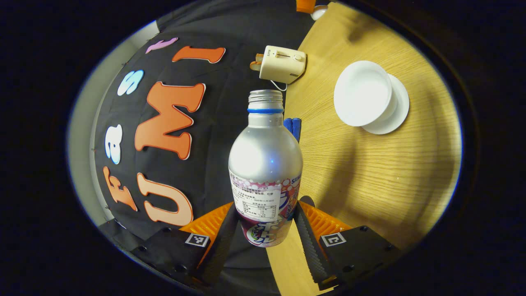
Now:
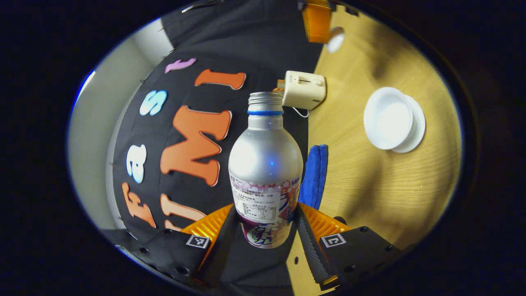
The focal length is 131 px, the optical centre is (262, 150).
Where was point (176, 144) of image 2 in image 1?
[149, 120]
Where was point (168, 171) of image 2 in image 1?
[142, 147]
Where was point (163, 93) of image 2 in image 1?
[140, 72]
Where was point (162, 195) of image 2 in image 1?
[139, 173]
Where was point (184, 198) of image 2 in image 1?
[159, 174]
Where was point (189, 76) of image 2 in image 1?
[168, 53]
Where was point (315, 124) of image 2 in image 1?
[292, 97]
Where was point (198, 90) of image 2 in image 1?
[174, 66]
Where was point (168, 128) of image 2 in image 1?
[143, 105]
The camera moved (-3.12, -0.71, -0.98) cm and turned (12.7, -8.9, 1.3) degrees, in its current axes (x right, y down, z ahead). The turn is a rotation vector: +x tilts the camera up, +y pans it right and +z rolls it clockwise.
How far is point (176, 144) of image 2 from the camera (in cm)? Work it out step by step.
Same point in image 1: (149, 120)
Lens distortion: too large to triangulate
Estimated depth ≈ 47.9 cm
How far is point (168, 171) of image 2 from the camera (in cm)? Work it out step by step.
Same point in image 1: (142, 147)
Lens distortion: too large to triangulate
Estimated depth ≈ 44.5 cm
